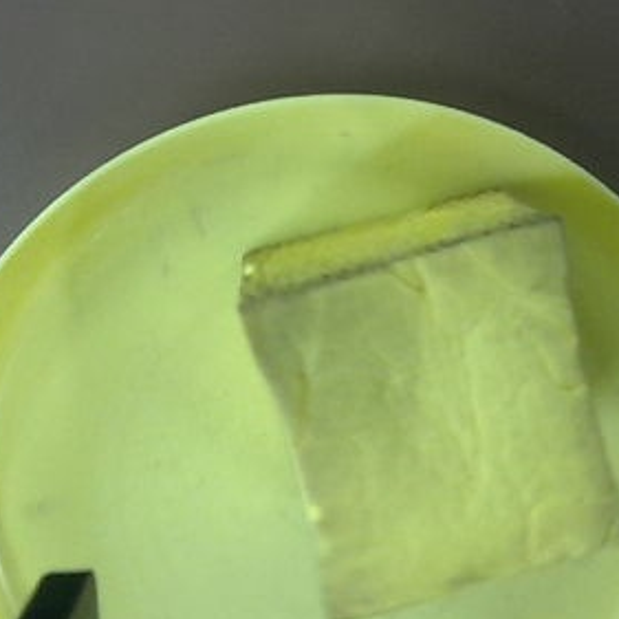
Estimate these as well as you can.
Give me the direct distance from the yellow block at [430, 428] to the yellow plate at [78, 406]. The distance is about 8.3 centimeters.
